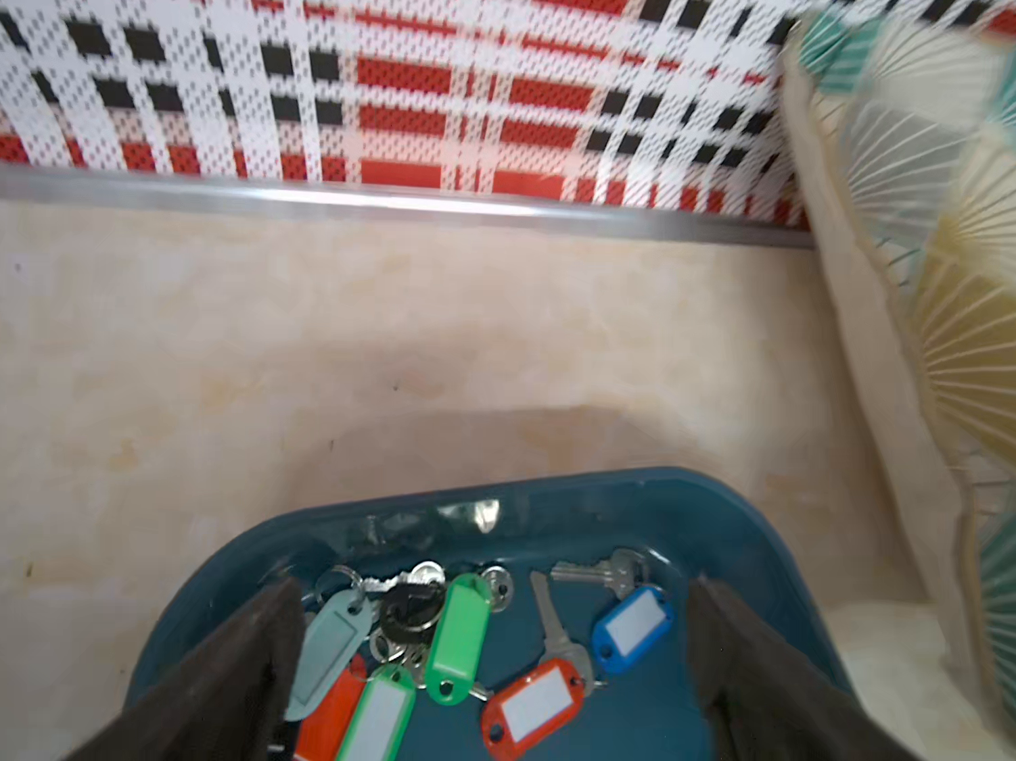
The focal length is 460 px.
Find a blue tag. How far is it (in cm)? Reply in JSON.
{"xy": [629, 630], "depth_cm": 22.3}
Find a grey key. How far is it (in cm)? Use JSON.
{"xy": [620, 573], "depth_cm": 23.9}
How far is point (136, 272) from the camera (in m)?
0.281
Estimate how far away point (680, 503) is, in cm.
21.6
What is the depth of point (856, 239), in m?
0.288
